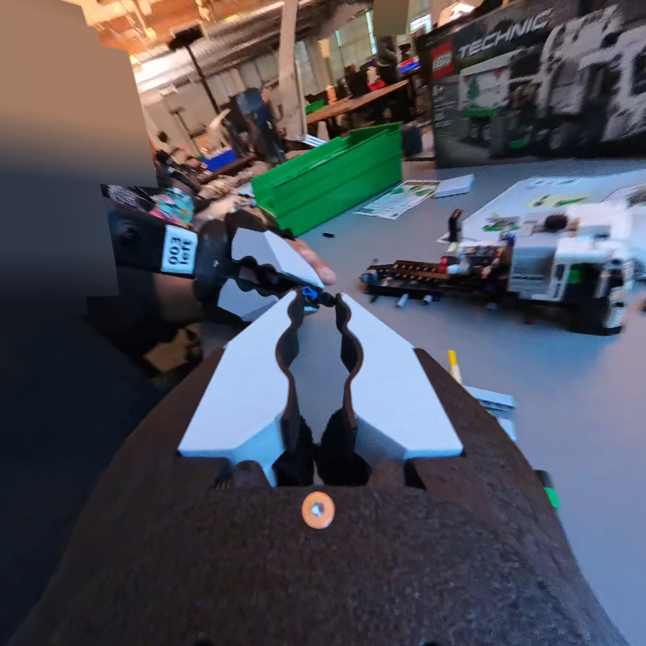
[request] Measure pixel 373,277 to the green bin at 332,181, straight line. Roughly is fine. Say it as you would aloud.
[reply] Two hundred ninety-six millimetres.
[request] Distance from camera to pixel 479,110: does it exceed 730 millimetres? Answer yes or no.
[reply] No.
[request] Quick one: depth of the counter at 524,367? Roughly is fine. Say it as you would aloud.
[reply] One hundred ninety-three millimetres.
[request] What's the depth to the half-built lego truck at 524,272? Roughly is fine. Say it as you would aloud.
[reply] One hundred ninety-four millimetres.
